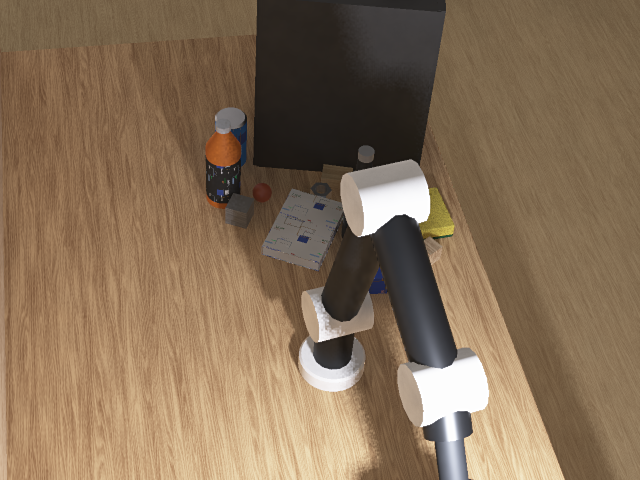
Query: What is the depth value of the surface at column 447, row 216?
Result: 2.34 metres
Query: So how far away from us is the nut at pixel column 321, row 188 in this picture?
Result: 2.40 metres
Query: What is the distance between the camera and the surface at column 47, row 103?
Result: 2.55 metres
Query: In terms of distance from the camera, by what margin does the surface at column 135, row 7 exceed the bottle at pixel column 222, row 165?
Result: 1.70 metres
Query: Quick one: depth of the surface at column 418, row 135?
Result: 2.36 metres
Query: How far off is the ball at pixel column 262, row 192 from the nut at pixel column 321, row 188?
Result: 0.13 metres
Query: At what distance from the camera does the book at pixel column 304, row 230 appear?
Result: 2.30 metres
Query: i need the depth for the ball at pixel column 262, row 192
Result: 2.35 metres
